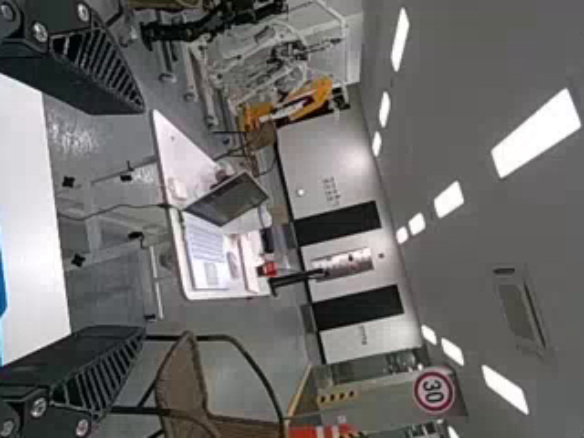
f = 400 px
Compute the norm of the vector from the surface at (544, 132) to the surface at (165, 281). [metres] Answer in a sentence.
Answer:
The distance separating the surface at (544, 132) and the surface at (165, 281) is roughly 2.721 metres.
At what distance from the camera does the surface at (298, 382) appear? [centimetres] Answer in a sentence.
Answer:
From the lens, the surface at (298, 382) is about 651.2 centimetres away.
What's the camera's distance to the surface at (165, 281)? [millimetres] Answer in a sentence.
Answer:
The camera sees the surface at (165, 281) at a depth of 2582 millimetres.
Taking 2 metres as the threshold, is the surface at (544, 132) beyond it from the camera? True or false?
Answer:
True
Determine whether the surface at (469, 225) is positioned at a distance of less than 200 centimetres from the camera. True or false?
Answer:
False
